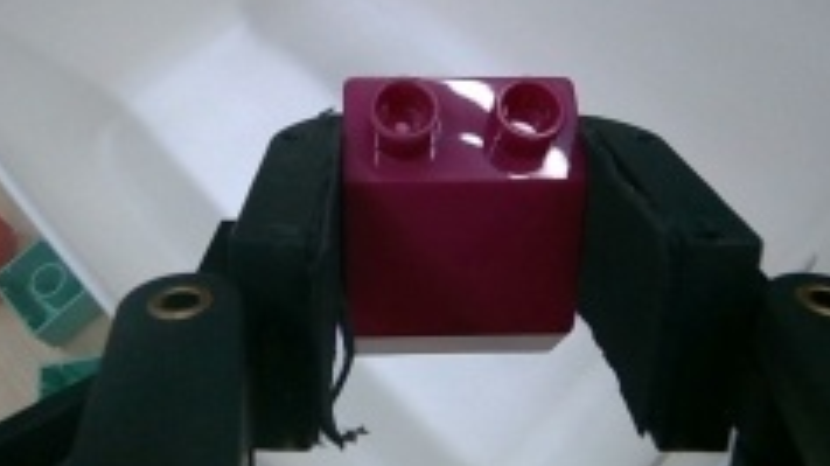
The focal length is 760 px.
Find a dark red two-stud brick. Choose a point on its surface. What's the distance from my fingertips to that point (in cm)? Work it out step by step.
Where the fingertips would meet: pixel (454, 169), depth ~ 11.2 cm
Dark red two-stud brick: pixel (460, 201), depth ~ 9.3 cm
Ahead = object depth - fingertip depth = 9.3 - 11.2 = -1.9 cm
Right of the fingertips ~ -0.1 cm
Down from the fingertips ~ 0.3 cm
Straight-line distance = sqrt(ahead**2 + right**2 + down**2) = sqrt((-1.9)**2 + (-0.1)**2 + 0.3**2) = 1.9 cm
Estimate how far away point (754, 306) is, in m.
0.072
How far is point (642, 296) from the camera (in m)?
0.077
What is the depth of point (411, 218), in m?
0.094
